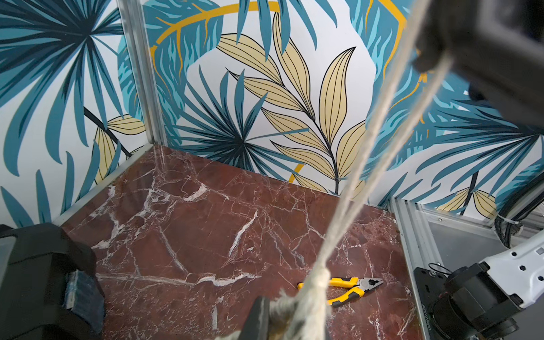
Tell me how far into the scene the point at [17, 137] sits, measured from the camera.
By my estimate, the point at [17, 137] is 40.0 cm from the camera.
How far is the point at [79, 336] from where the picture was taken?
The point at [79, 336] lies at roughly 23.8 cm from the camera.
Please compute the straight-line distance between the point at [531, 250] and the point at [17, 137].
A string stretched from the point at [531, 250] to the point at [17, 137] would measure 79.8 cm.
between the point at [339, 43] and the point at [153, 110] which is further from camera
Of the point at [339, 43] and the point at [153, 110], the one with the larger depth is the point at [153, 110].
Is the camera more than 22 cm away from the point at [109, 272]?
yes
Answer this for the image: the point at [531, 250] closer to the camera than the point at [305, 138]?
yes
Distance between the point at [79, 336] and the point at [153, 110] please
The distance separating the point at [79, 336] and the point at [153, 110] is roughly 54.6 cm.
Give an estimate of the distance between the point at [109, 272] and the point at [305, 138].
The Euclidean distance from the point at [109, 272] to the point at [305, 138] measures 49.8 cm.
